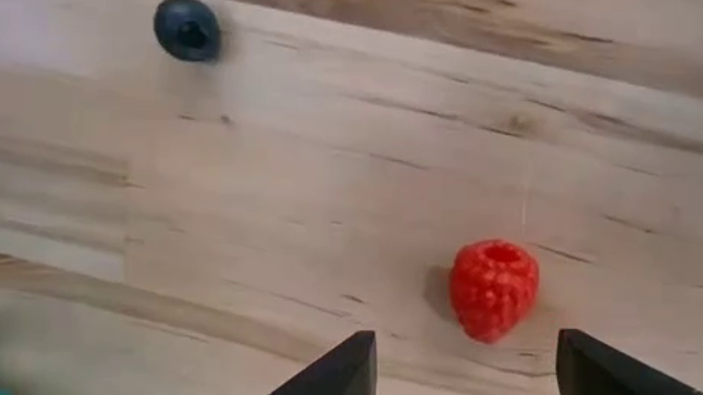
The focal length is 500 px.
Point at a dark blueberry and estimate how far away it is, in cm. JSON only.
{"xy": [186, 23], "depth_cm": 12.3}
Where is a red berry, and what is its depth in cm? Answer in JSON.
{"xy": [496, 271], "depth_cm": 12.2}
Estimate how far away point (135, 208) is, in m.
0.149
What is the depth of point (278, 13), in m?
0.128
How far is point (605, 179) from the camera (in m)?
0.130
